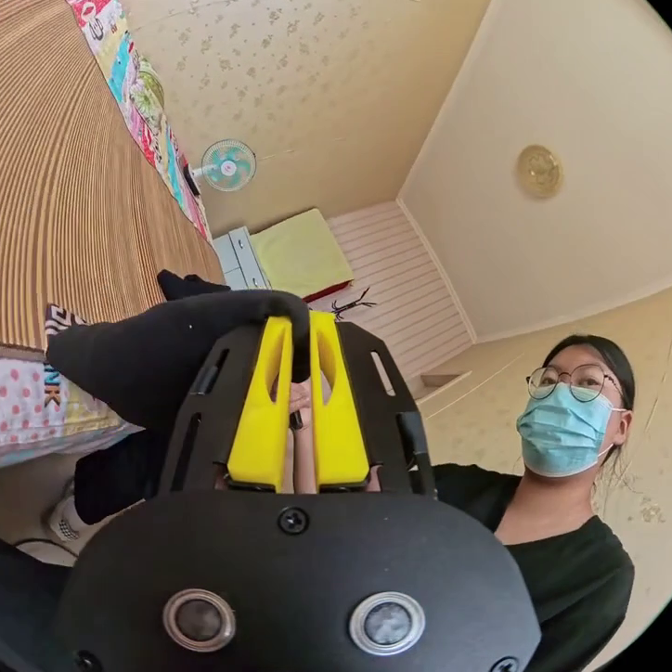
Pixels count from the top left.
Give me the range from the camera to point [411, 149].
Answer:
It's about 108.1 inches away.
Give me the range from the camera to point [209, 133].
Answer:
It's about 59.5 inches away.
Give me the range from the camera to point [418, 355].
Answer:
It's about 134.7 inches away.
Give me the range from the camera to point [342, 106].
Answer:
It's about 70.7 inches away.
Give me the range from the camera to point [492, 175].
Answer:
It's about 86.3 inches away.
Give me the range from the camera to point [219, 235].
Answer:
It's about 111.3 inches away.
